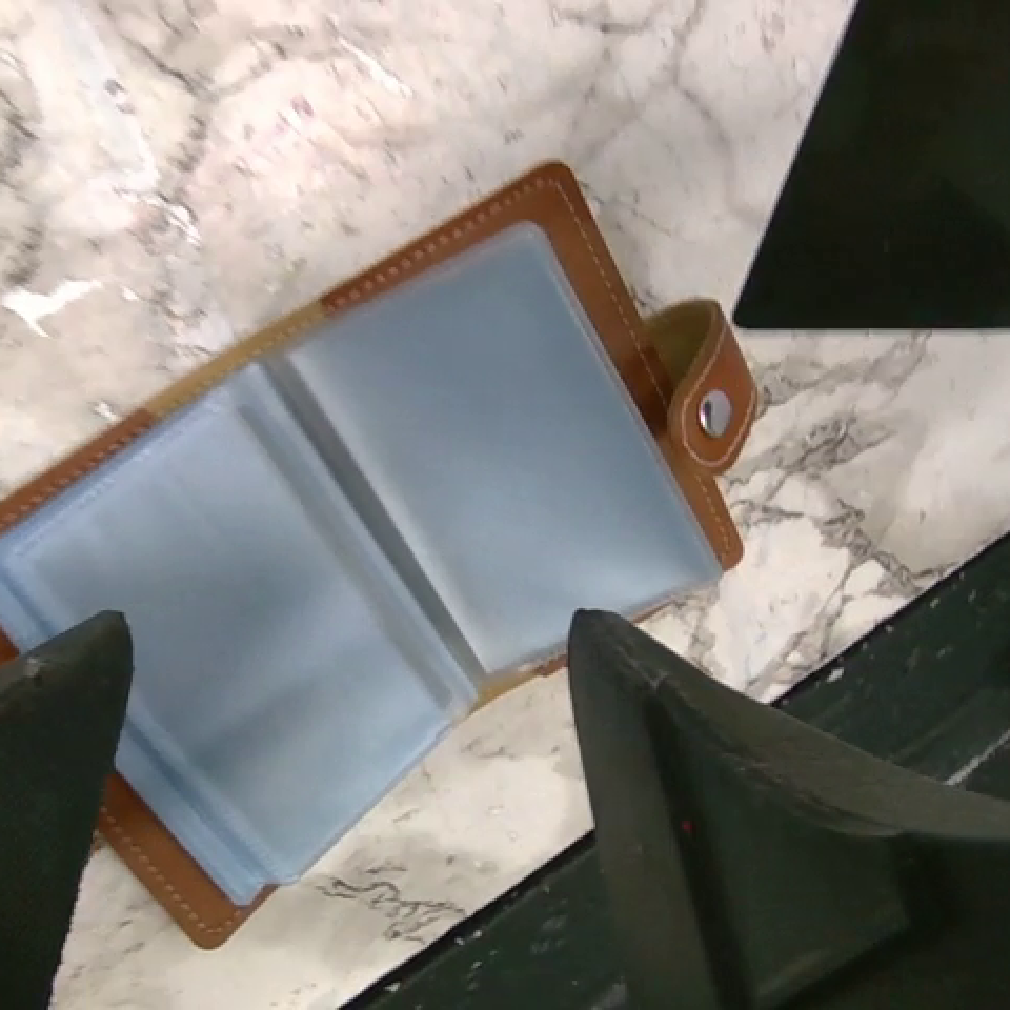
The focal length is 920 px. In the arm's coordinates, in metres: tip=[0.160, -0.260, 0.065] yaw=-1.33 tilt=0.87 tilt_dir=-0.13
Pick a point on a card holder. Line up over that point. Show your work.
Card holder: pixel (413, 478)
Going straight down, the gripper lands at: (268, 589)
Error right in the picture: about 0.031 m
Error up in the picture: about 0.022 m
Picture right, in the arm's axes = (cos(yaw), sin(yaw)) = (cos(-1.33), sin(-1.33)) = (0.238, -0.971)
Picture up, in the arm's axes = (-sin(yaw), cos(yaw)) = (0.971, 0.238)
Move = error right * picture right + error up * picture up = 0.031 * (0.238, -0.971) + 0.022 * (0.971, 0.238) = (0.029, -0.025) m
New position = tip + move = (0.160, -0.260) + (0.029, -0.025) = (0.189, -0.285) m
Distance to move = sqrt(0.029^2 + (-0.025)^2) = 0.038 m
Lined up before moving (within 0.02 m)? 0.038 >= 0.02, so no
